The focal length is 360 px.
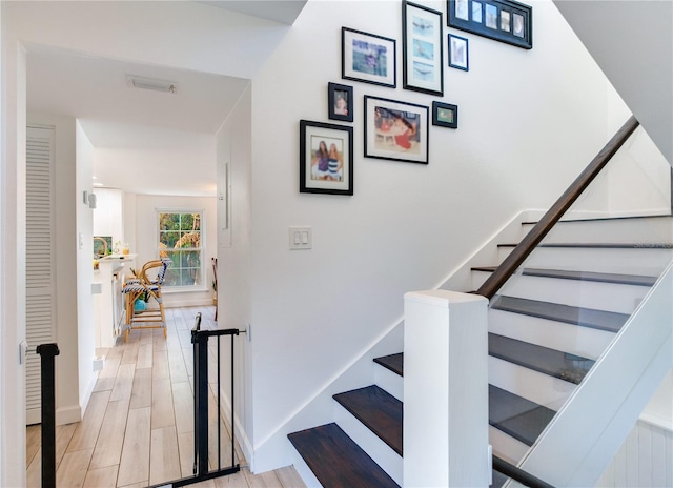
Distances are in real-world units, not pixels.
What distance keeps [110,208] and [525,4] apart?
6.48 metres

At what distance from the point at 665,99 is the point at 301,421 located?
6.87 ft

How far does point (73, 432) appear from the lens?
239 centimetres

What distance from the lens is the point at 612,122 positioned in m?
3.08

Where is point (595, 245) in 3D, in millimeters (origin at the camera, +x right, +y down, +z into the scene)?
(1077, 7, 1509)

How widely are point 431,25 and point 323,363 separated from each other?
2265 mm

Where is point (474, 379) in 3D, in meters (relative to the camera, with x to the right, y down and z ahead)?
(0.38, 0.37, 0.99)

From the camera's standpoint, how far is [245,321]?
7.00ft

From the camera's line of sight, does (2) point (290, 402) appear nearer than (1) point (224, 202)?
Yes

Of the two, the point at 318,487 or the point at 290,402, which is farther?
the point at 290,402

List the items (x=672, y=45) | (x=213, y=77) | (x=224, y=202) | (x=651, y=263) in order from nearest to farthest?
(x=672, y=45) → (x=651, y=263) → (x=213, y=77) → (x=224, y=202)

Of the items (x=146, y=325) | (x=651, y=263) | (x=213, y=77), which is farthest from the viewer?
(x=146, y=325)

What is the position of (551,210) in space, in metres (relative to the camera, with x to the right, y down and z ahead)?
(0.78, -0.12, 1.31)

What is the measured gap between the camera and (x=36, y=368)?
2439mm

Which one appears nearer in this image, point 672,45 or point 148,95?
point 672,45

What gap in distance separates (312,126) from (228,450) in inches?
78.3

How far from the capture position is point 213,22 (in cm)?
182

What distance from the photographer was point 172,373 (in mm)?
3465

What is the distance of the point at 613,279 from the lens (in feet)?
4.94

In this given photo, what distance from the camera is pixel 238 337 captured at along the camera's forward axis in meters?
2.30

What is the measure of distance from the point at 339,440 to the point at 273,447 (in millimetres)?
363

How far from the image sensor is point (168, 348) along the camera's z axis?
427 centimetres

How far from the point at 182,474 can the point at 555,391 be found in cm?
188
